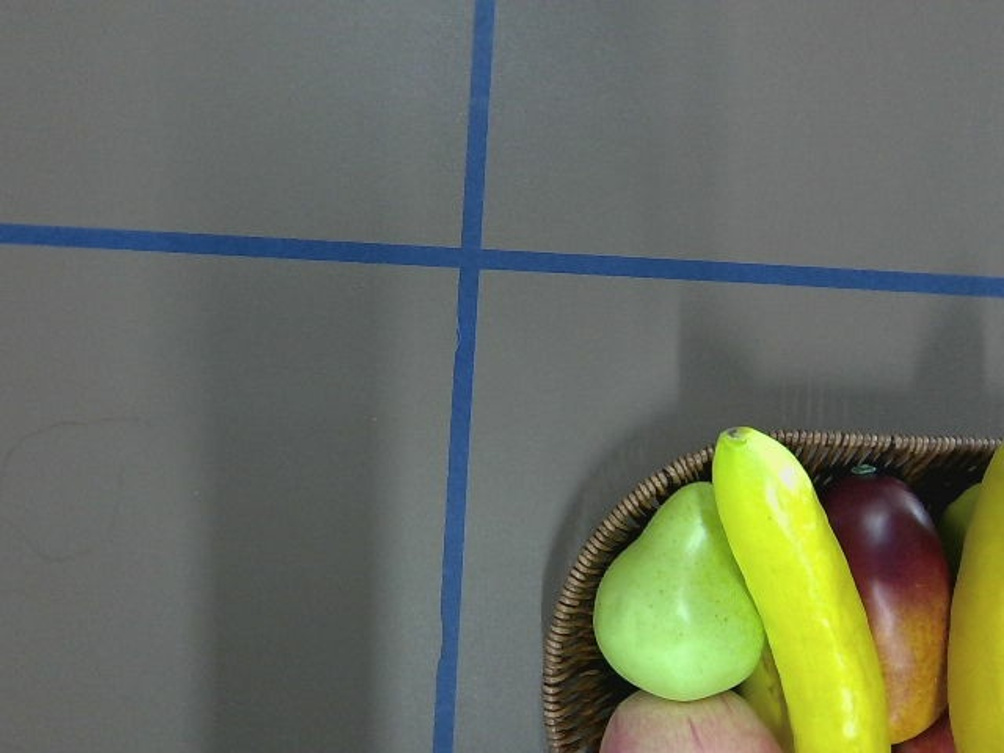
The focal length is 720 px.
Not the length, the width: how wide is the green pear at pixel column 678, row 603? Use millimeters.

68

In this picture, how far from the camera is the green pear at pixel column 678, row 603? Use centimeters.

29.9

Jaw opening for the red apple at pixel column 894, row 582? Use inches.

1.5

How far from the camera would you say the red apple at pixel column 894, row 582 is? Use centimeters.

30.7

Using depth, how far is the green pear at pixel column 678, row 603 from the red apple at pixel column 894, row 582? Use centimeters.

9.5

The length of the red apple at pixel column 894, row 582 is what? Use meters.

0.111

